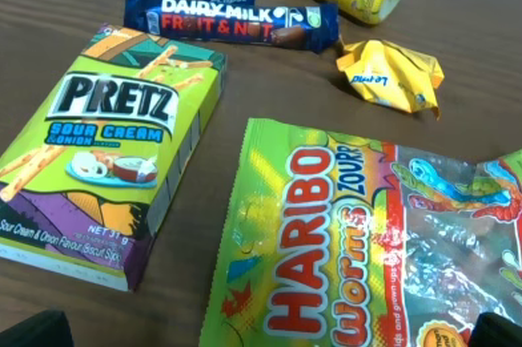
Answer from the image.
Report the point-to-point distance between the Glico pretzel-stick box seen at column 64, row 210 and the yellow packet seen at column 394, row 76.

Looks like 0.21 metres.

